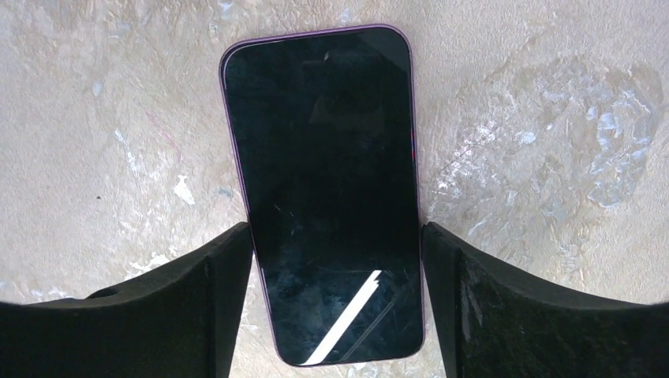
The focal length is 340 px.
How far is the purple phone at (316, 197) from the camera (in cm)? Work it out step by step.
Actual size ≈ 7.2 cm
Endpoints: (245, 204), (417, 189)
Apparent size = √((417 − 245)² + (204 − 189)²) = 173 px
Depth = focal length × actual size ÷ apparent size = 340 × 7.2 ÷ 173 = 14.2 cm
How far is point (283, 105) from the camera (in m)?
0.130
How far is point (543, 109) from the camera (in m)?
0.136
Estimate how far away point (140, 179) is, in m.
0.147
